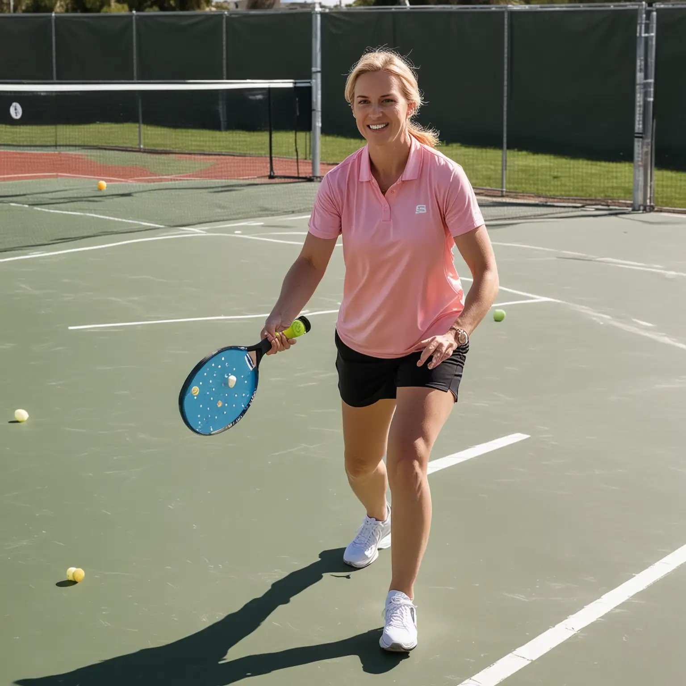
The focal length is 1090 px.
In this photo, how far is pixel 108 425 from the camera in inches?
254

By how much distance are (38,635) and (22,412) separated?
2.73m

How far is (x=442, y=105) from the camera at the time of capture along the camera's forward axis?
2225 centimetres

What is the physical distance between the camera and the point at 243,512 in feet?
17.0

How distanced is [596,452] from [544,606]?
6.21 ft

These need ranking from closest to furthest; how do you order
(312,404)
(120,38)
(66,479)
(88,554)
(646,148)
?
(88,554), (66,479), (312,404), (646,148), (120,38)

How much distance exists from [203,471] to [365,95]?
246cm

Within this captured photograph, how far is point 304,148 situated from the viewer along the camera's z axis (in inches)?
865

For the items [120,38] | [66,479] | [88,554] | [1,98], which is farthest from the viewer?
[120,38]

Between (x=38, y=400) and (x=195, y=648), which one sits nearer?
(x=195, y=648)

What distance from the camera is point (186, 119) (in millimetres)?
22469

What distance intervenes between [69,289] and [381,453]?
263 inches

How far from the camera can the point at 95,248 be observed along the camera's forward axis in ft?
42.4

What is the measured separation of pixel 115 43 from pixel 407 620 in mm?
24860

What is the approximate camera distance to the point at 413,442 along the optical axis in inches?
153

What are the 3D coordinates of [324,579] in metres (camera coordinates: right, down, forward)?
(-0.08, 0.98, 4.53)

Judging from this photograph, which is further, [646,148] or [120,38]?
[120,38]

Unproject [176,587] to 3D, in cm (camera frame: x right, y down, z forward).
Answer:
(-68, 99, 443)

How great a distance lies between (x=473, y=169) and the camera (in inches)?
843

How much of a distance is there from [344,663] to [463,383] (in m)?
3.68

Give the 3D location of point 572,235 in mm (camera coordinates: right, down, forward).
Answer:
(2992, -1405, 14219)

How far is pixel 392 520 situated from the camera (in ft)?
13.1

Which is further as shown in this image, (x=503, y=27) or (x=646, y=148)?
(x=503, y=27)
